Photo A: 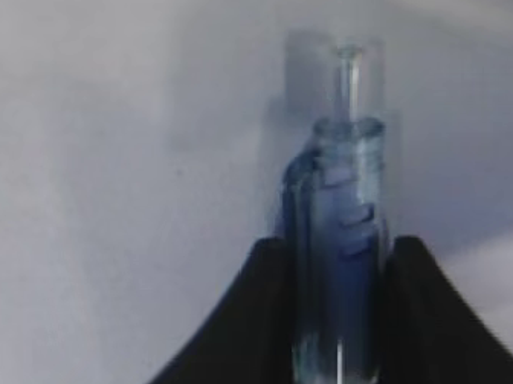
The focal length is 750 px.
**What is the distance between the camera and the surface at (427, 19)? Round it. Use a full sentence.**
Relative to the camera, the surface at (427, 19) sits at a depth of 0.11 meters.

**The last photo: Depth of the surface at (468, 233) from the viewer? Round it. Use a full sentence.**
The camera sees the surface at (468, 233) at a depth of 0.12 meters.

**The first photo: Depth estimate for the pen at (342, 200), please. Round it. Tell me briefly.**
The depth of the pen at (342, 200) is 0.11 meters.

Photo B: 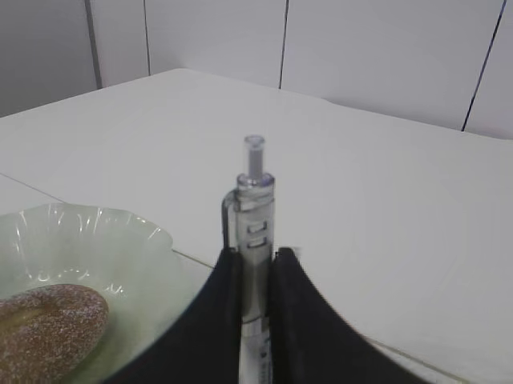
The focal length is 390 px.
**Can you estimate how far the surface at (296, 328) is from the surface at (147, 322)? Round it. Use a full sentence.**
A string stretched from the surface at (147, 322) to the surface at (296, 328) would measure 0.26 meters.

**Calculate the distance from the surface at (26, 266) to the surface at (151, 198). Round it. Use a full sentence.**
The 3D distance between the surface at (26, 266) and the surface at (151, 198) comes to 0.17 meters.

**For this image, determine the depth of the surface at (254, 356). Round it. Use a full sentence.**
From the viewpoint of this photo, the surface at (254, 356) is 0.12 meters away.

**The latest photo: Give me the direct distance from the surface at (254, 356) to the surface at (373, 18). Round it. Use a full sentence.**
A straight line from the surface at (254, 356) to the surface at (373, 18) would be 0.78 meters long.

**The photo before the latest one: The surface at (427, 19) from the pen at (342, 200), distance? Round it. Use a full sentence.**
The segment joining the surface at (427, 19) and the pen at (342, 200) has a length of 0.03 meters.

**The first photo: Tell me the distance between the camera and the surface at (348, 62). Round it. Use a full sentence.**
The surface at (348, 62) lies at roughly 0.11 meters from the camera.

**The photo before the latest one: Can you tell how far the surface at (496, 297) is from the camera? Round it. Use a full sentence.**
The surface at (496, 297) lies at roughly 0.12 meters from the camera.

